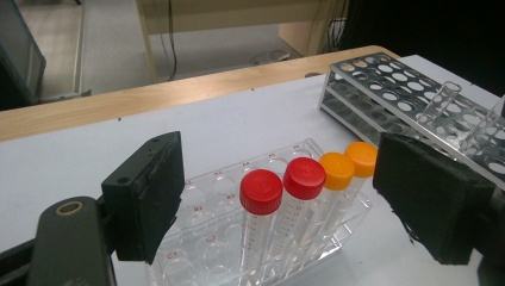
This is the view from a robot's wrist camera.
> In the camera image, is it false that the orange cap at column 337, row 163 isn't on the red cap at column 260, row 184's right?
yes
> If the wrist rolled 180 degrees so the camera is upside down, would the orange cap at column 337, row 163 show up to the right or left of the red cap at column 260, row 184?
left
